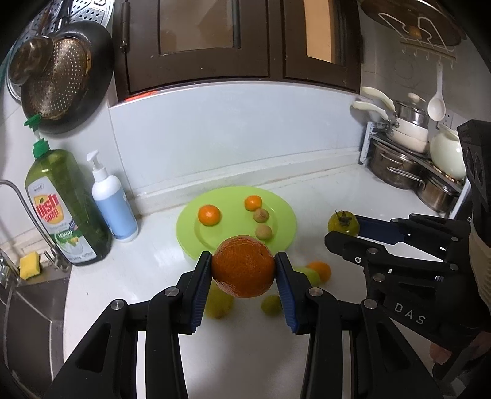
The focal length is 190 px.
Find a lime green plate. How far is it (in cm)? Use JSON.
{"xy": [195, 237], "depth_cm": 31.6}
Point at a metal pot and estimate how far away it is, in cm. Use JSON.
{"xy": [389, 164], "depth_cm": 44.0}
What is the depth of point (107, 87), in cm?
21.6
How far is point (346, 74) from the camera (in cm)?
44.6
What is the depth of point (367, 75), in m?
0.437
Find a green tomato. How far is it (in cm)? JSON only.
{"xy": [343, 220], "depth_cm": 14.0}
